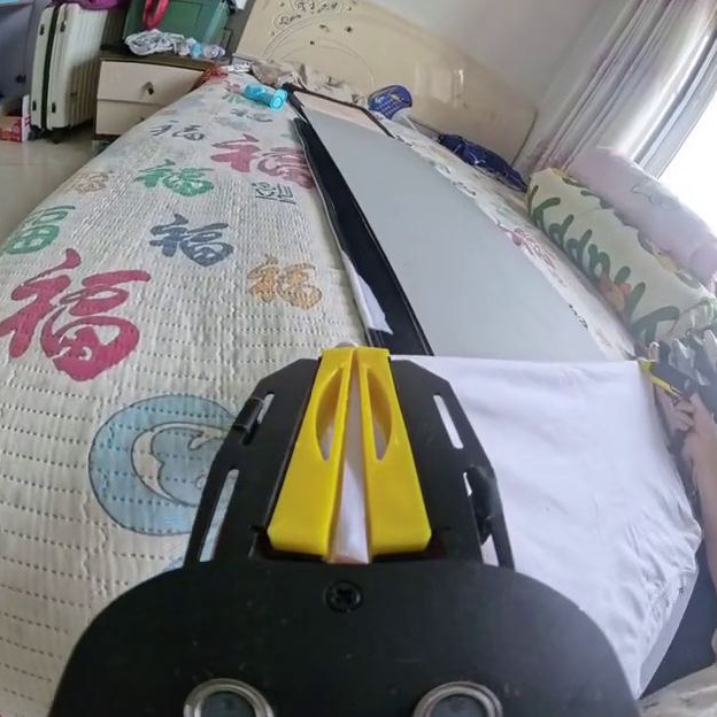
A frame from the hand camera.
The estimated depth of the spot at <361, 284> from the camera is 43.7 centimetres.
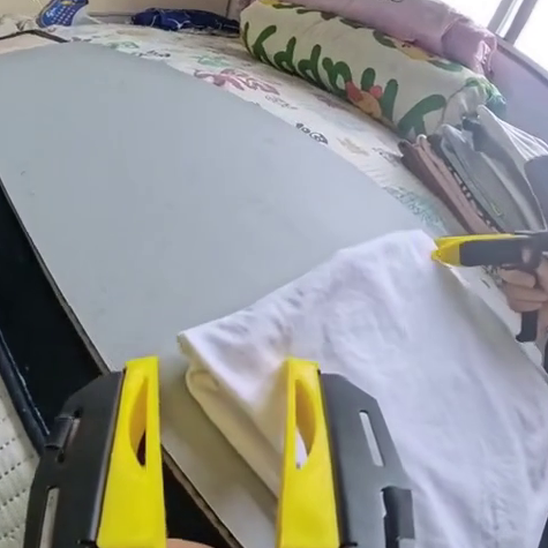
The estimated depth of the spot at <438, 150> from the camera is 90.0 centimetres.
